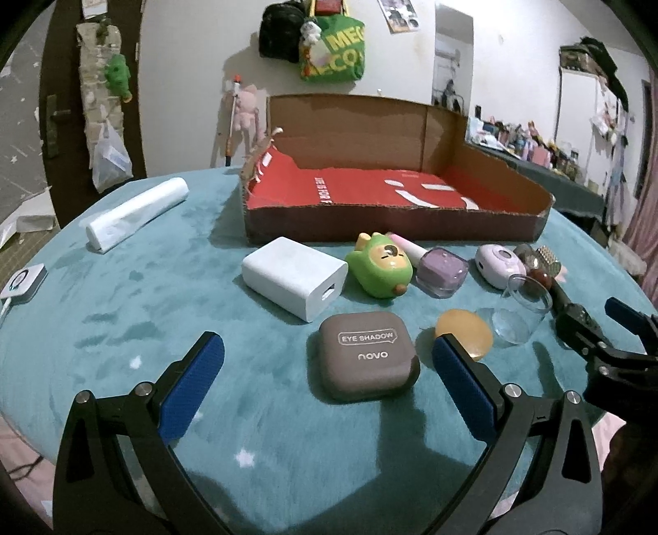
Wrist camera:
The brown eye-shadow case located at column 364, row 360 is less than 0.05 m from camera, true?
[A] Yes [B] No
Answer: B
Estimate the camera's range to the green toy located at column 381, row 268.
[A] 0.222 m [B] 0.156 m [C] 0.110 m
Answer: B
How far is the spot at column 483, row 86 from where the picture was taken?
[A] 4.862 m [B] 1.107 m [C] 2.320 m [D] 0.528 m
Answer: B
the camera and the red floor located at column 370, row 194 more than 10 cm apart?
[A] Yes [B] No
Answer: A
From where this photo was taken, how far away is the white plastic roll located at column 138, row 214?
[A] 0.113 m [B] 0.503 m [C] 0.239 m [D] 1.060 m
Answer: C
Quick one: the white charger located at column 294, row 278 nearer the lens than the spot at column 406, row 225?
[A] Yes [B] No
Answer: A
